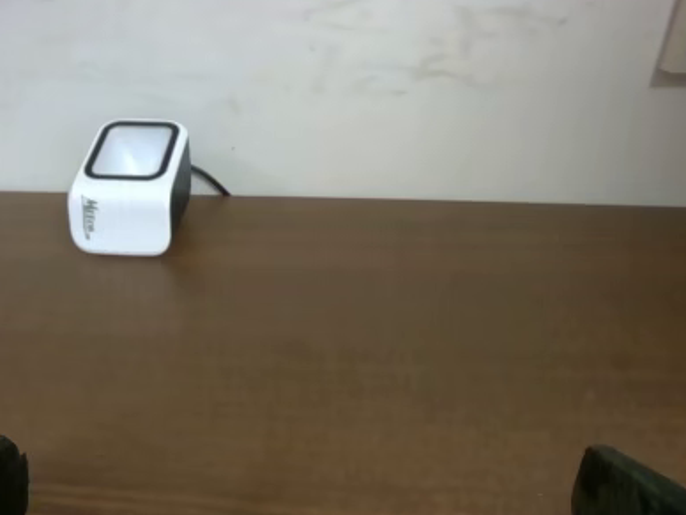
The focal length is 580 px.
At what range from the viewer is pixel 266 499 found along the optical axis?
0.284 metres

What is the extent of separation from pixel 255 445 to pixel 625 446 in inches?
8.17

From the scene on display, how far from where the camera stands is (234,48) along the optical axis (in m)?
0.556

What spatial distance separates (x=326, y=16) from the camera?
0.545 metres

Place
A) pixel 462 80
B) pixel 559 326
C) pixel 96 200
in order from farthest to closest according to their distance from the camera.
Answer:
pixel 462 80
pixel 96 200
pixel 559 326

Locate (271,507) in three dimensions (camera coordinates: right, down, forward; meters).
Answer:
(-0.036, 0.124, 0.281)

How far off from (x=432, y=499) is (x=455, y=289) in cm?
21.2

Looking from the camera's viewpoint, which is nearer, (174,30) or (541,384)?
(541,384)

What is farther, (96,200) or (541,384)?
(96,200)

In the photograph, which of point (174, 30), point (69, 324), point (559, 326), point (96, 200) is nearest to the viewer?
point (69, 324)

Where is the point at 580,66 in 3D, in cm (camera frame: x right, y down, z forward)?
(23.1, -18.6, 57.9)

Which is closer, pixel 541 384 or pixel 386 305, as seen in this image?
pixel 541 384

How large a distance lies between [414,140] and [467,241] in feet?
0.422

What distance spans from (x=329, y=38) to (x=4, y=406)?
0.423 metres

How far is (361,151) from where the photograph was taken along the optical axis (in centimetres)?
61.3

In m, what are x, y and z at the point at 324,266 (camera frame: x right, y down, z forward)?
(-0.017, 0.008, 0.497)

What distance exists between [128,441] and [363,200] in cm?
38.4

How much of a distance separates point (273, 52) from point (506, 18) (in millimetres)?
223

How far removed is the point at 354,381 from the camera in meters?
0.367

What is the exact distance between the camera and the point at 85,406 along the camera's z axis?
333mm

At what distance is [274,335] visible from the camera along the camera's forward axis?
40.7 cm

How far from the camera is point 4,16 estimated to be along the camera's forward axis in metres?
0.531

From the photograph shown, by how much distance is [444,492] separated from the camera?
29.6 centimetres
